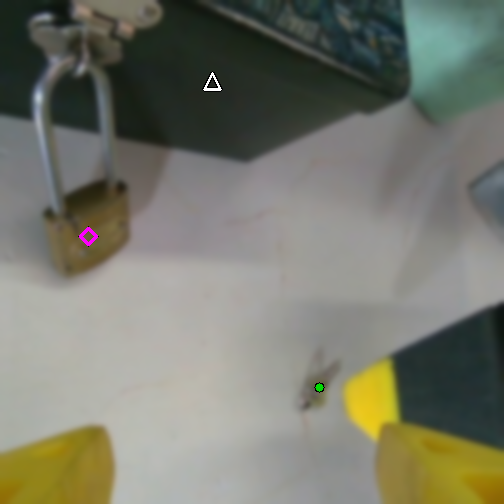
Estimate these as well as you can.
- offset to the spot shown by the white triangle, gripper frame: left by 1.0 cm, then up by 6.5 cm, then forward by 8.8 cm
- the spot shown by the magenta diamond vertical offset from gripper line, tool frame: up by 1.9 cm
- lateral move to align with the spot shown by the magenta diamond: left by 5.2 cm
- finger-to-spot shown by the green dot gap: 16.3 cm
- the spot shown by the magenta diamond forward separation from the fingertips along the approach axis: 7.3 cm
